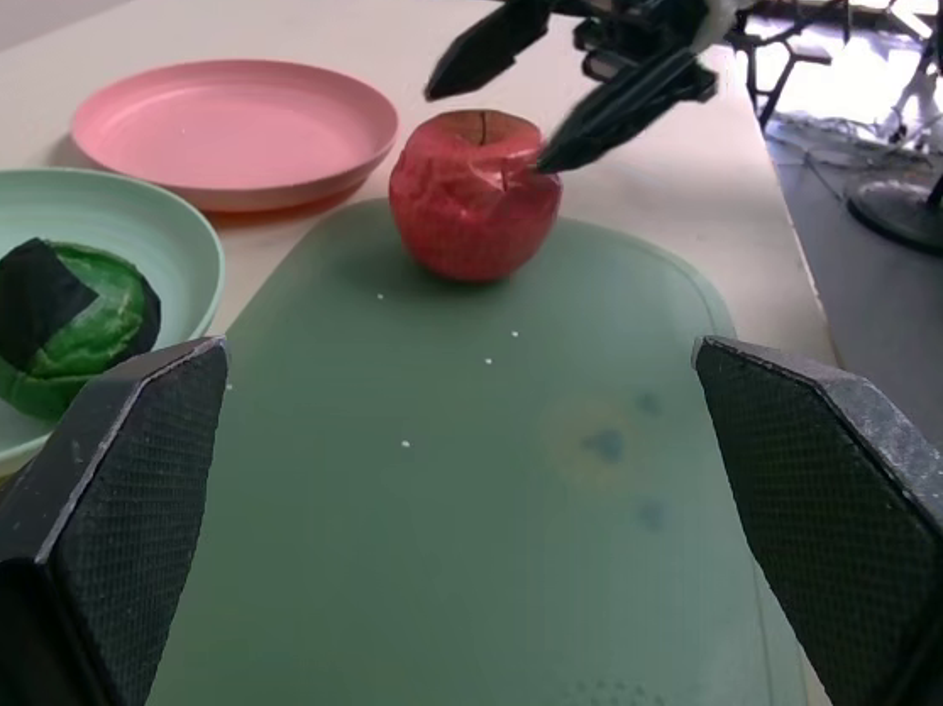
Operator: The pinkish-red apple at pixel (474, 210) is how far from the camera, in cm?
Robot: 27.4cm
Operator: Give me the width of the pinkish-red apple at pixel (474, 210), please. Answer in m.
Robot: 0.073m
